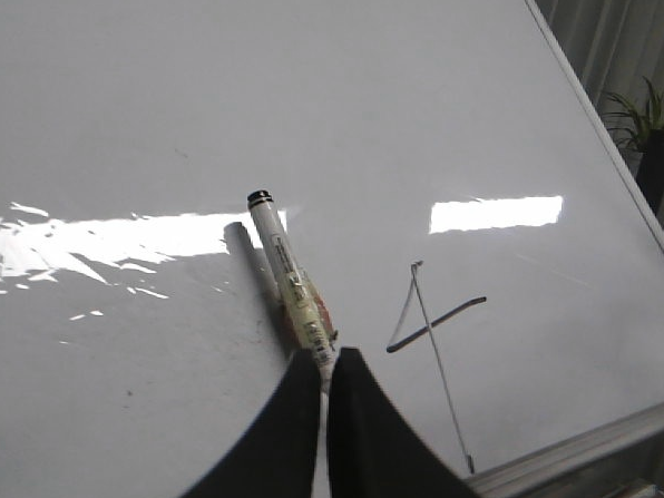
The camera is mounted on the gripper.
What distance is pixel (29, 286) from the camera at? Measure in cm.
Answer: 25.1 centimetres
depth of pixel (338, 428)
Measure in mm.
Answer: 91 millimetres
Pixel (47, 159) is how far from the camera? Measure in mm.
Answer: 278 millimetres
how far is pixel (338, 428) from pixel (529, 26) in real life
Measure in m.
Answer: 0.657 metres
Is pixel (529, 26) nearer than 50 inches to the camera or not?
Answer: Yes
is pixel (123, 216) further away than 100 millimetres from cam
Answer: Yes
